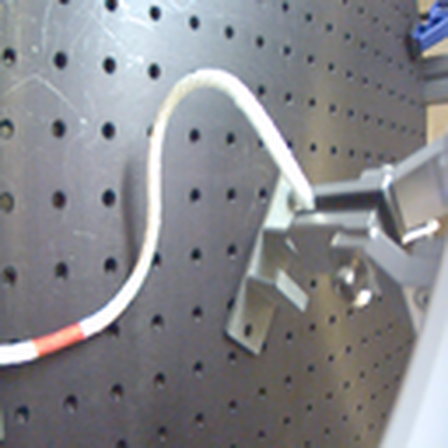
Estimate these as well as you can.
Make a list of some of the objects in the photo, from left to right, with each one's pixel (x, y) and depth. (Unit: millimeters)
1. metal bracket: [264, 285], 208 mm
2. blue plastic object: [435, 29], 331 mm
3. metal bracket: [435, 68], 372 mm

